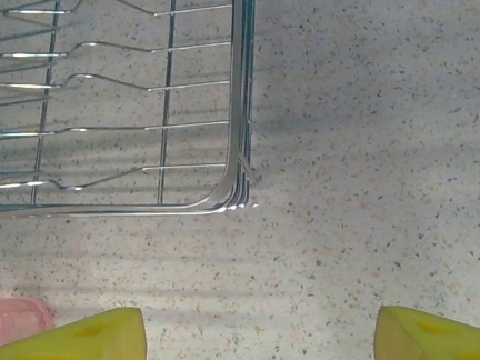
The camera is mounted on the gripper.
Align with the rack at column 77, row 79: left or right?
left
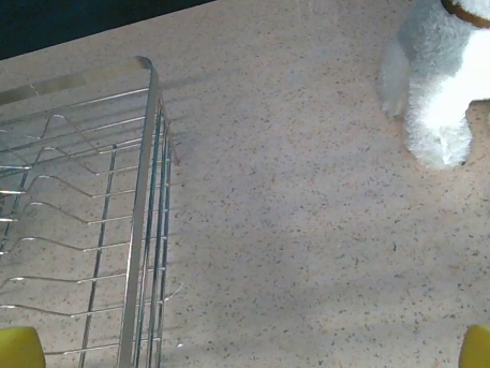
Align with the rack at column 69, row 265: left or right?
left
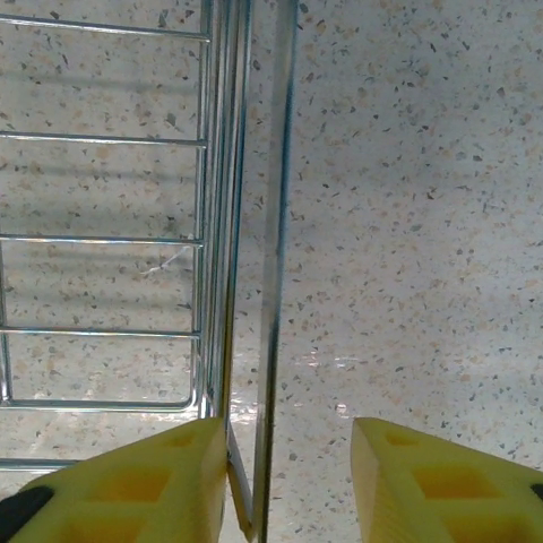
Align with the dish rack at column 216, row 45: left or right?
left
